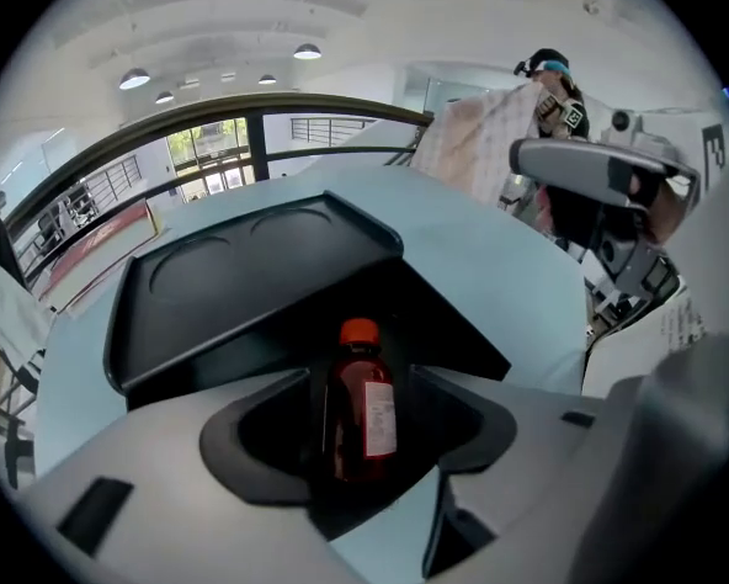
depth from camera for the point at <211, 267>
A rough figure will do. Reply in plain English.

The range from the camera to the point at <211, 267> is 0.13 m.

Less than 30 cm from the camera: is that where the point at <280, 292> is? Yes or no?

Yes.

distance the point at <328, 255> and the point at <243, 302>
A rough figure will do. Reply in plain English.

As the crow flies, the point at <328, 255> to the point at <243, 302> is 0.07 m.

